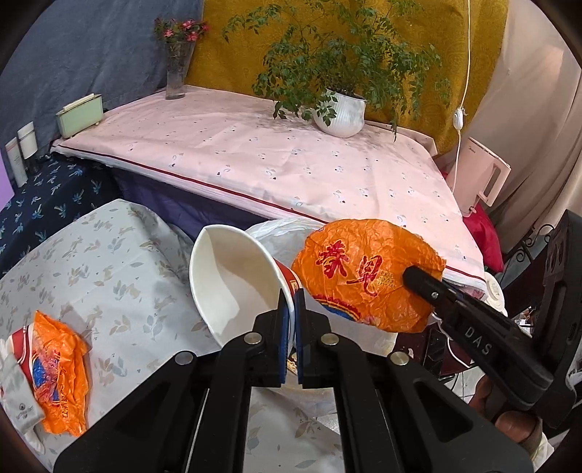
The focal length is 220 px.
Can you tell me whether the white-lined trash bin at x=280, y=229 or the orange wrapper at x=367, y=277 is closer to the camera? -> the orange wrapper
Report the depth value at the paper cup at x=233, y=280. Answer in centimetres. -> 14.1 centimetres
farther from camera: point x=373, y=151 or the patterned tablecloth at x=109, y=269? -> point x=373, y=151
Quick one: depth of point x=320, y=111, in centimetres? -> 56.4 centimetres
